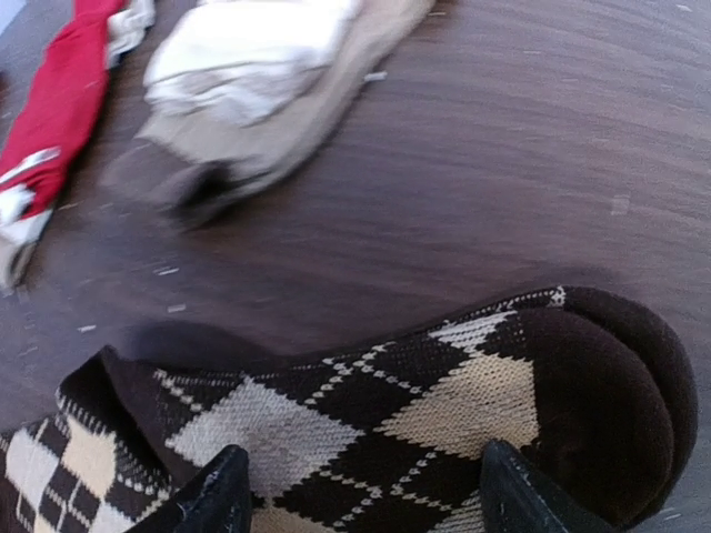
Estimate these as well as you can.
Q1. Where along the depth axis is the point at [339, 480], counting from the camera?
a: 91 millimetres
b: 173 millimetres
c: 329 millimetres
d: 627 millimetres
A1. a: 91 millimetres

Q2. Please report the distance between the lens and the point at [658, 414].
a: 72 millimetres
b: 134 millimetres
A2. a: 72 millimetres

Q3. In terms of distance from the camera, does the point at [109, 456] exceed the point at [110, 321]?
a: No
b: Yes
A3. a: No

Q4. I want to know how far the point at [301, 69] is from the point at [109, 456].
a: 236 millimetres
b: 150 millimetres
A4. b: 150 millimetres

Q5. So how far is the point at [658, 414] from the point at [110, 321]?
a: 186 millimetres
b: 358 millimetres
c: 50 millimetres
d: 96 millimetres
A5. a: 186 millimetres

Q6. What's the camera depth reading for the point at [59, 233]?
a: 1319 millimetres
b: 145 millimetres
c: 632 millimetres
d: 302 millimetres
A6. b: 145 millimetres

